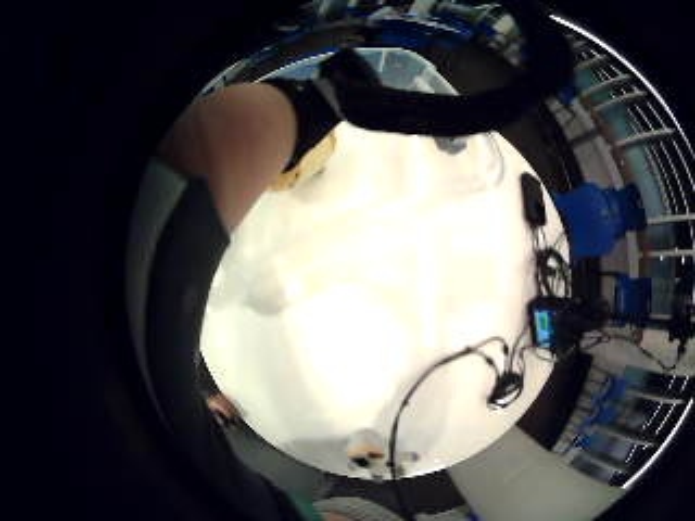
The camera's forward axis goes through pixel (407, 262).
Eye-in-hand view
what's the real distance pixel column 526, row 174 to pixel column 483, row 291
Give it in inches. 13.2 inches
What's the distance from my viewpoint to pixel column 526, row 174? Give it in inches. 14.2 inches
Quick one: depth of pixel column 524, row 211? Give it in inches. 14.4 inches
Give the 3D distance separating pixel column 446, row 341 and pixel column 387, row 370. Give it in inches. 4.5 inches
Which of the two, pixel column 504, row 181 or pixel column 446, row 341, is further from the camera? pixel column 504, row 181
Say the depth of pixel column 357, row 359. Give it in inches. 9.8 inches
